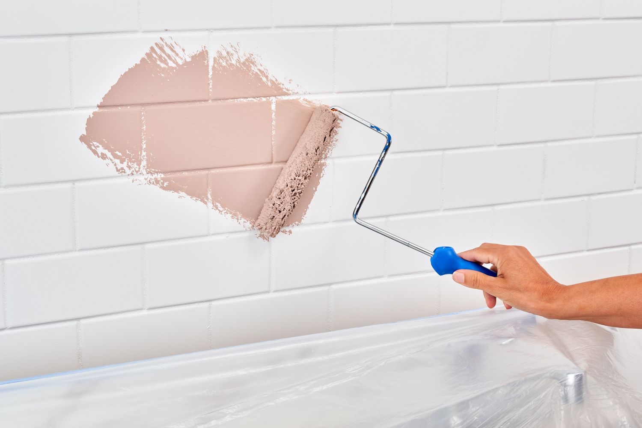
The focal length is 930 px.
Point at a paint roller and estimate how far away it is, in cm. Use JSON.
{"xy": [304, 171], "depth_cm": 107.7}
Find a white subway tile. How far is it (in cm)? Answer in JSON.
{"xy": [72, 285], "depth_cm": 103.5}
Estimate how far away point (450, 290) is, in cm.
122.4
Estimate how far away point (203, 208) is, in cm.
107.1
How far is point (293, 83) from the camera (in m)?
1.080
